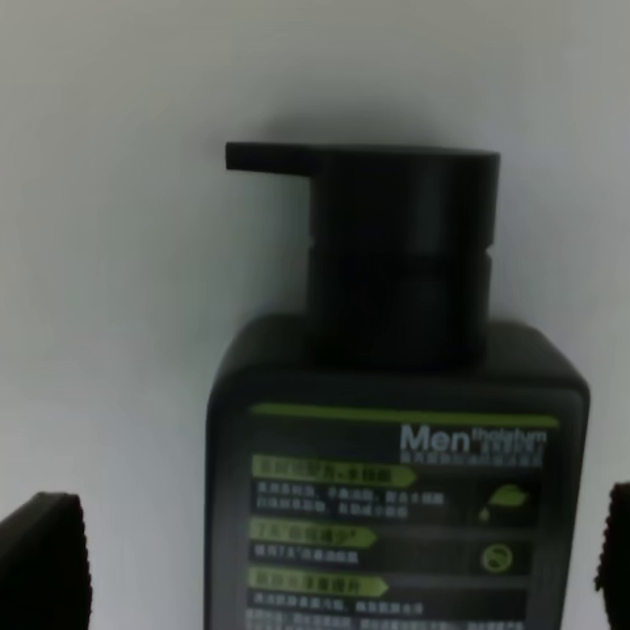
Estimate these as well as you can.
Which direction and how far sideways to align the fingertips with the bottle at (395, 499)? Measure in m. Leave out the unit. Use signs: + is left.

-0.009

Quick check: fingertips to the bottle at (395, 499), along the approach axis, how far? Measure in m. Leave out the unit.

0.010

